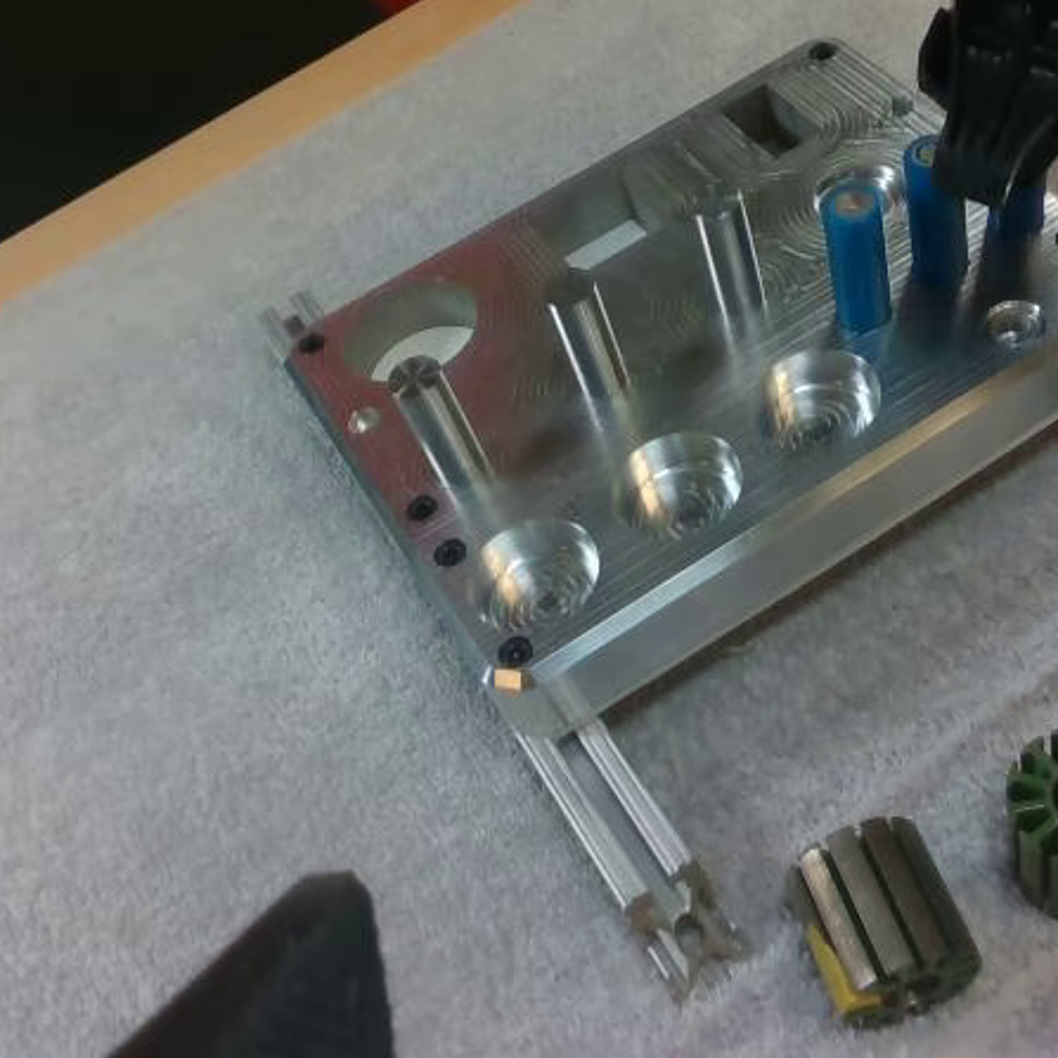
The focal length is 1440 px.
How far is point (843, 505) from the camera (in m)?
0.42
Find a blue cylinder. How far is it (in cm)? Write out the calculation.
Position in the image: (853, 204)
Edges: (849, 181), (861, 329)
Size in pixels = √((861 - 849)² + (329 - 181)²) = 148 px
Actual size ≈ 4.6 cm
Distance from the camera = focal length · actual size / size in pixels = 1440 · 4.6 / 148 = 44.8 cm
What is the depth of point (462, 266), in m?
0.50
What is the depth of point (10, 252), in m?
0.66
